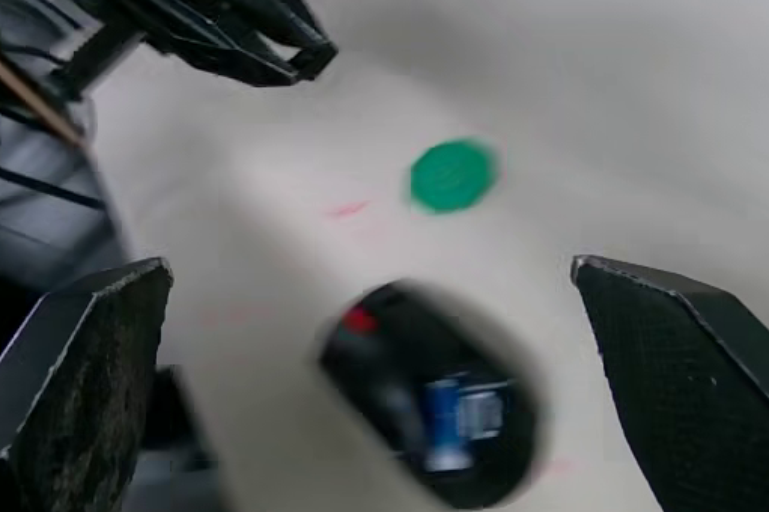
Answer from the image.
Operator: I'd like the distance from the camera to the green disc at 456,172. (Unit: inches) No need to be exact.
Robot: 12
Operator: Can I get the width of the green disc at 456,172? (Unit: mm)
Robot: 45
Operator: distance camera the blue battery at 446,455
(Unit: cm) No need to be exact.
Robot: 22
